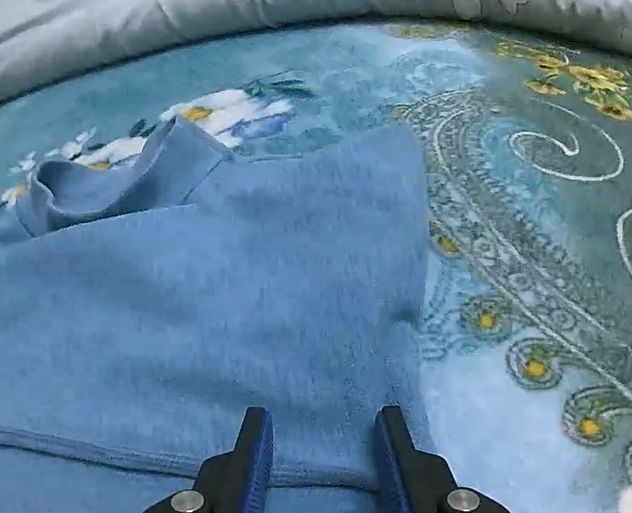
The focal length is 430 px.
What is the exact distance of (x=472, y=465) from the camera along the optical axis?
11.0 cm

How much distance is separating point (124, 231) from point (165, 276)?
37 mm

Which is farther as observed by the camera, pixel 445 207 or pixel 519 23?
pixel 519 23

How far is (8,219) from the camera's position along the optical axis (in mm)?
219

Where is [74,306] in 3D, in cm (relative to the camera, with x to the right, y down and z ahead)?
(-10.1, 1.8, 15.9)

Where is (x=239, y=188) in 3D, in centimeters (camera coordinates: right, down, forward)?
(-3.3, -3.0, 18.4)

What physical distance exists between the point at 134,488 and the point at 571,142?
0.269 meters

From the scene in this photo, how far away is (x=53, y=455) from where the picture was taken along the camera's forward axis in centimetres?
12.0

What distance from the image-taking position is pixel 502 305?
14.8cm

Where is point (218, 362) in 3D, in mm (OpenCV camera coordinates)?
(-31, 33, 131)

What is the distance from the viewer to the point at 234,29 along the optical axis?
37.8 cm

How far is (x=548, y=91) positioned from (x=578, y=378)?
0.730 feet

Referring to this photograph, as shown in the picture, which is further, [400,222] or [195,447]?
[400,222]

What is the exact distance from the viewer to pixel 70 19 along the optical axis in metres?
0.400

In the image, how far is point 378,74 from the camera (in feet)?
0.925

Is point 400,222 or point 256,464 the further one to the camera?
point 400,222

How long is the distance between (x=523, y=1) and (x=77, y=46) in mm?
447

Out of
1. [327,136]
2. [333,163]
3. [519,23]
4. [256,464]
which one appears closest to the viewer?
[256,464]

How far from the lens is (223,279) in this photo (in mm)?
153

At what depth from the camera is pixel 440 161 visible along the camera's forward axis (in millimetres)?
208

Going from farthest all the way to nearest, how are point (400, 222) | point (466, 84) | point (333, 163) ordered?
point (466, 84)
point (333, 163)
point (400, 222)

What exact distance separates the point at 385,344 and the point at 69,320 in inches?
4.96

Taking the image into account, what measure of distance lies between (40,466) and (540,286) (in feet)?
0.655
